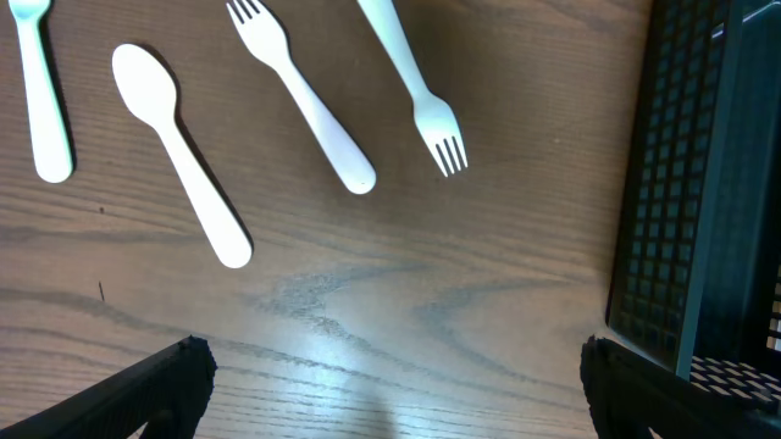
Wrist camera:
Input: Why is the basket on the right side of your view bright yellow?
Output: The basket on the right isn't yellow; it is black.
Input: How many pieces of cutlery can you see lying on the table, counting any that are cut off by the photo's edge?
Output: There are four pieces of cutlery on the table.
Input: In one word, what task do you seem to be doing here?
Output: Tidying
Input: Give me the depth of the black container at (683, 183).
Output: 8.5 in
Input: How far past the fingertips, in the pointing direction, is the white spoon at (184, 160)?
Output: 7.2 in
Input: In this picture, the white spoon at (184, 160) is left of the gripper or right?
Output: Left
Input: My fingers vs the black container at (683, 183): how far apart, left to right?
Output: 6.3 in to the right
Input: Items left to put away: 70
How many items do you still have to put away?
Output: 70 items
